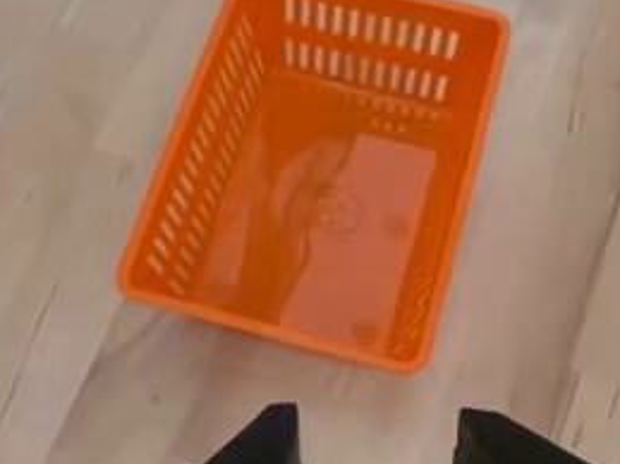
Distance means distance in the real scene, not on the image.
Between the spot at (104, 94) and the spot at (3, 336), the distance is 12 cm.
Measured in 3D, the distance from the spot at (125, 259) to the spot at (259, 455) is 20 cm.
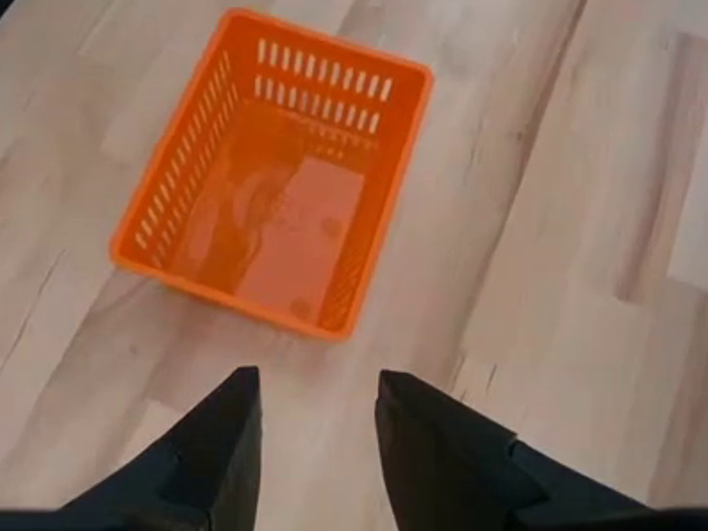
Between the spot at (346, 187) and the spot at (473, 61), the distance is 12 cm.
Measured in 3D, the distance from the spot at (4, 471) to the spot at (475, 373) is 24 cm.
